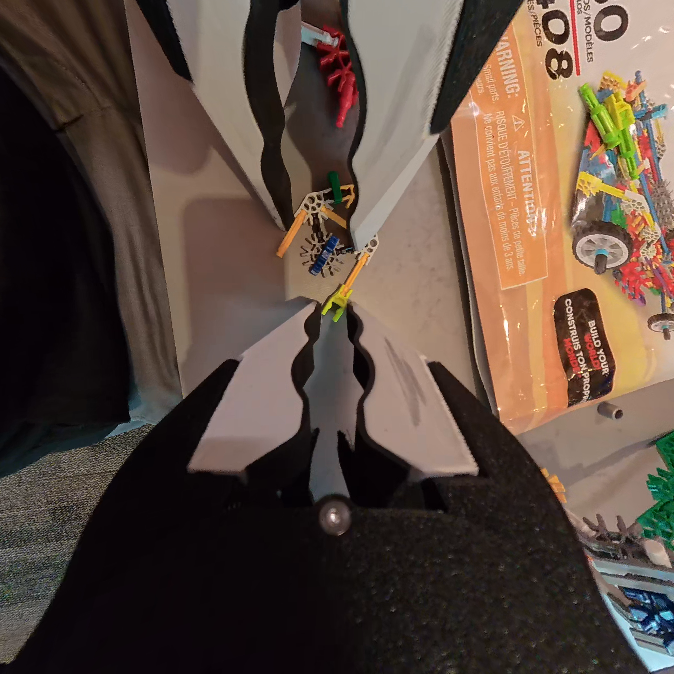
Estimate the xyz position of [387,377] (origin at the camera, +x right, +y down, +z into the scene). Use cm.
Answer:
(1.6, 1.3, 8.9)

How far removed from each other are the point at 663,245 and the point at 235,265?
0.255 metres

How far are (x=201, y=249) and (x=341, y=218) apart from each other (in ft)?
0.238

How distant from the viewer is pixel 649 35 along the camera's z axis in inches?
6.06

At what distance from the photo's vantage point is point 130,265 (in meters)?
0.226

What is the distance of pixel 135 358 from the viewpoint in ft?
0.786

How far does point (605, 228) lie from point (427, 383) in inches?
6.70

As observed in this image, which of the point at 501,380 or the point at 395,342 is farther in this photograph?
the point at 501,380

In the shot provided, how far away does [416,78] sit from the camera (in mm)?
69

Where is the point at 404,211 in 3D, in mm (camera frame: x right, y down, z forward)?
(37, -68, 153)

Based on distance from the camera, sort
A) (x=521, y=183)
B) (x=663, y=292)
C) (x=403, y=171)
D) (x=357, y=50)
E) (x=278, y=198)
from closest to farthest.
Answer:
1. (x=357, y=50)
2. (x=403, y=171)
3. (x=278, y=198)
4. (x=521, y=183)
5. (x=663, y=292)

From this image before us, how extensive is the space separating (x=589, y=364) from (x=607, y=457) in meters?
0.084

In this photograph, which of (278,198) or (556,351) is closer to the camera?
(278,198)

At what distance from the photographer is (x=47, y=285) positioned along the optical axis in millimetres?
174

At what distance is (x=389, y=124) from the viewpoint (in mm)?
79

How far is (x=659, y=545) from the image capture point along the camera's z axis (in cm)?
12.0

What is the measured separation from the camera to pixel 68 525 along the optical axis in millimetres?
868
